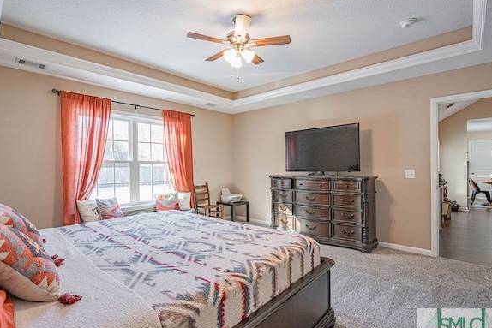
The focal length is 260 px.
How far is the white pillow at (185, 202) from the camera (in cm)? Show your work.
Opposite edges: (184, 192), (184, 210)
Actual size ≈ 33.8 cm
Size in the image = 210 - 192 = 18 px
Distance = focal length × actual size / size in the image = 260 × 33.8 / 18 = 488.2 cm
